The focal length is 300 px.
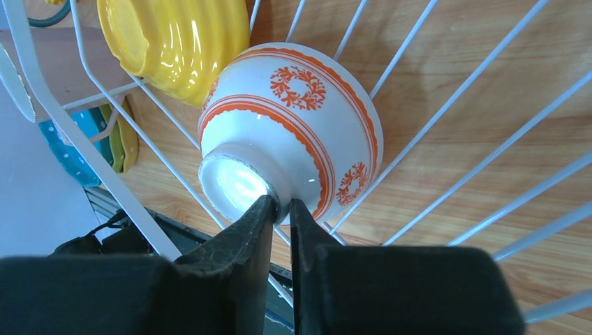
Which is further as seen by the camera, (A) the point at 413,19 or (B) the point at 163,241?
(B) the point at 163,241

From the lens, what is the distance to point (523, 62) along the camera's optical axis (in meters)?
0.132

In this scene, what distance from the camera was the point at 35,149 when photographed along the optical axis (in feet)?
2.126

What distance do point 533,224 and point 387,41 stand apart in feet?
0.407

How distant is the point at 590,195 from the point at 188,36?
0.217 m

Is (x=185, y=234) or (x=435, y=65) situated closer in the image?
(x=435, y=65)

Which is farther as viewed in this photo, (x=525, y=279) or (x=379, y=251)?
(x=525, y=279)

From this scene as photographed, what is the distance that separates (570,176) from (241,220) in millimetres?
151

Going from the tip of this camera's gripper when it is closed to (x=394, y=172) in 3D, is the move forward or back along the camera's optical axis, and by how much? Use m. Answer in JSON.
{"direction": "forward", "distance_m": 0.044}

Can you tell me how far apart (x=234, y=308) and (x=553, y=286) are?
0.184 meters

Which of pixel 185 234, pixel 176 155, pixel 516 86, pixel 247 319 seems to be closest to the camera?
pixel 247 319

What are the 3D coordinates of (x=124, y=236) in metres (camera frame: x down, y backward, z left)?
(0.124, -0.518, 0.293)

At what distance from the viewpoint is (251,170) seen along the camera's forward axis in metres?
0.137

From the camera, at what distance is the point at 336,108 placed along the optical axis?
140 millimetres

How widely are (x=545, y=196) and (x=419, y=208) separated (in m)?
0.064

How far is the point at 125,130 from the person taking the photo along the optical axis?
39.8cm

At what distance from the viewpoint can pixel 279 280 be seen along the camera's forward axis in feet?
1.118

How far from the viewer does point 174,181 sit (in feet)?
1.323

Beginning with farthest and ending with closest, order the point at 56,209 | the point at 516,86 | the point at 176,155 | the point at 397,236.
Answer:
1. the point at 56,209
2. the point at 176,155
3. the point at 397,236
4. the point at 516,86

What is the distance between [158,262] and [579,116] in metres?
0.170

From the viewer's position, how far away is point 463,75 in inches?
5.85

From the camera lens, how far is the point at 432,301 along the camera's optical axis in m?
0.031

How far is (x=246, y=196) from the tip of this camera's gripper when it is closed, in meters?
0.018

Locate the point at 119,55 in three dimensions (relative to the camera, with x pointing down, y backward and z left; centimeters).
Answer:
(-7.4, -19.8, 11.6)

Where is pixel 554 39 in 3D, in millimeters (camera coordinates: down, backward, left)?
(-53, -124, -109)

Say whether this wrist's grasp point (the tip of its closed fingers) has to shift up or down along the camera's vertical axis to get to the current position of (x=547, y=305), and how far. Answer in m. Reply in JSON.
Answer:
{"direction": "down", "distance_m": 0.060}

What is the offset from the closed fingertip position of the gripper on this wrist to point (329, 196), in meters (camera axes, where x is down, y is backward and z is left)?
(-0.003, 0.000, -0.024)
